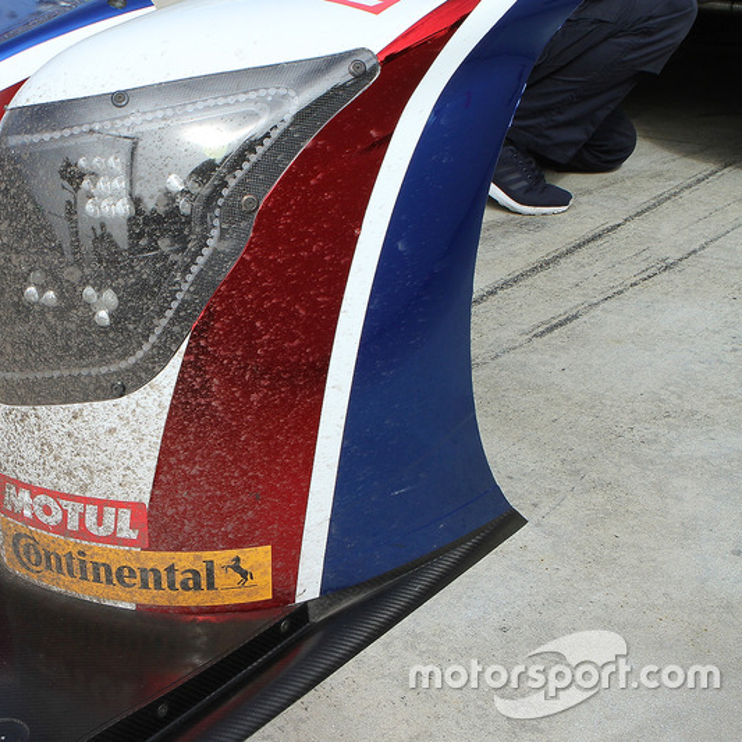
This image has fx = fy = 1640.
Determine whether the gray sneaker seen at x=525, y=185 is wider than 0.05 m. yes
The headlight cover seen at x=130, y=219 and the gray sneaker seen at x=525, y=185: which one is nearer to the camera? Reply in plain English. The headlight cover is closer to the camera.
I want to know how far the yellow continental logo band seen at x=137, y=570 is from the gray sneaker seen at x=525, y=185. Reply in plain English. Roughly 1.57 m in a straight line.
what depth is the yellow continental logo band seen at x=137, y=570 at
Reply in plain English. About 1.69 m.
